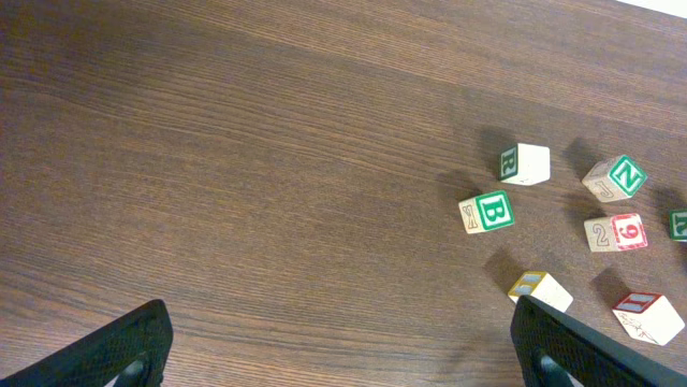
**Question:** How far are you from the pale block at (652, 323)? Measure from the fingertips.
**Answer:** roughly 0.338m

